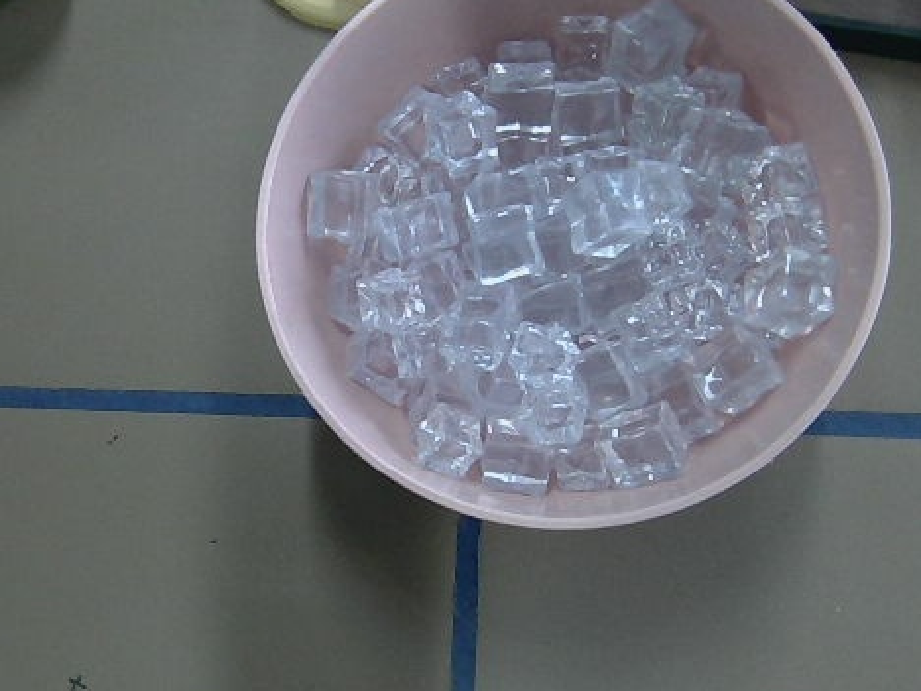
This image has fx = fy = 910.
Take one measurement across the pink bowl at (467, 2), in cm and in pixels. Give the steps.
Physical size ≈ 20.5 cm
Edges: (256, 240), (888, 240)
Size in pixels = 888 - 256 = 632 px
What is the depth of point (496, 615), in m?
0.378
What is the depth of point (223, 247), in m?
0.414
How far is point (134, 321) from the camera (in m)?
0.415
